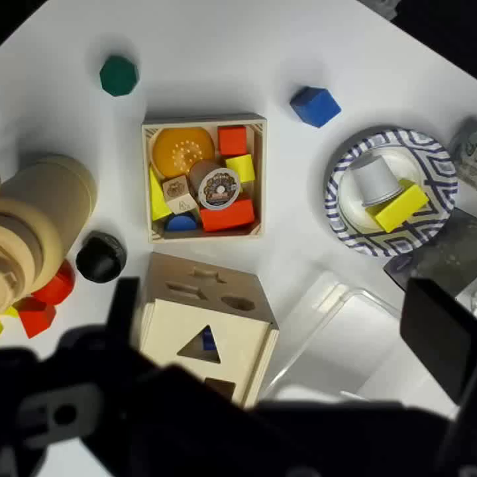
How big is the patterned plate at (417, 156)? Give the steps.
Actual size ≈ 15.1 cm
Opposite edges: (328, 219), (453, 167)
Size in pixels = sqrt((453 - 328)^2 + (219 - 167)^2) = 135 px
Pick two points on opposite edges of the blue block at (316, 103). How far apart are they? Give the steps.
Actual size ≈ 3.8 cm
Opposite edges: (300, 117), (329, 93)
Size in pixels = sqrt((329 - 300)^2 + (117 - 93)^2) = 38 px
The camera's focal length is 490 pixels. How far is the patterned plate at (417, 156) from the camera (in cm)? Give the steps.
Distance from the camera = focal length * actual size / size in pixels = 490 * 15.1 / 135 = 54.8 cm
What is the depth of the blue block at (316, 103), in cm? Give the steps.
Distance from the camera = focal length * actual size / size in pixels = 490 * 3.8 / 38 = 49.0 cm
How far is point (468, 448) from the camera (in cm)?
7.4
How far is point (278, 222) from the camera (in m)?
0.608
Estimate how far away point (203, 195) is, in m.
0.528
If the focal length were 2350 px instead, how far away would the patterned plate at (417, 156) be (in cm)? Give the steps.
Distance from the camera = focal length * actual size / size in pixels = 2350 * 15.1 / 135 = 262.9 cm
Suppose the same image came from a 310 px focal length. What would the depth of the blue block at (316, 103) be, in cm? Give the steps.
Distance from the camera = focal length * actual size / size in pixels = 310 * 3.8 / 38 = 31.0 cm
